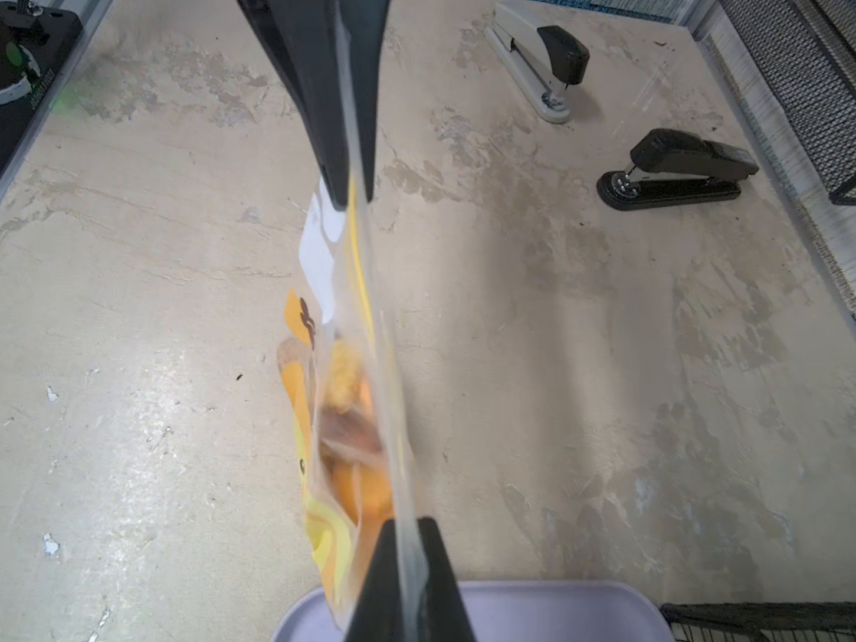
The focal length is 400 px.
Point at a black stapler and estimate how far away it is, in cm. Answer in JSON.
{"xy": [684, 168], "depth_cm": 36.1}
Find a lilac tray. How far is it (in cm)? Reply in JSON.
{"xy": [562, 628], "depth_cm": 23.1}
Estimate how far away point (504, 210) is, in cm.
36.4
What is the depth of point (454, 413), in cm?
27.6
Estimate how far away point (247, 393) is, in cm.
26.3
